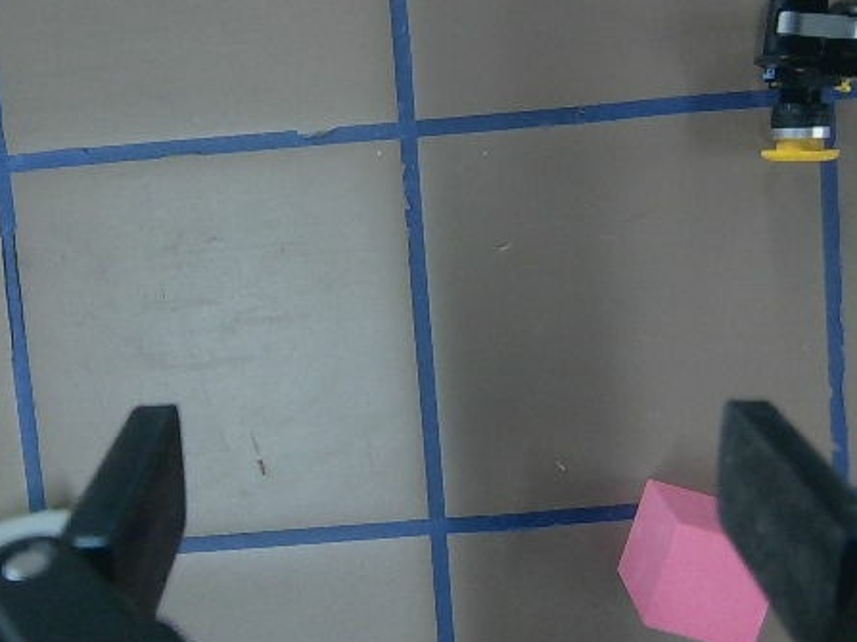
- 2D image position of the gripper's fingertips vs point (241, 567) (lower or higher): higher
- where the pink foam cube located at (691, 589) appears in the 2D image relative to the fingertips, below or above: below
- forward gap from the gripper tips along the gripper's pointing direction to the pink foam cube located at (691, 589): 27.8 cm
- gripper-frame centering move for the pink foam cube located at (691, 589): right by 14.4 cm, then down by 22.7 cm
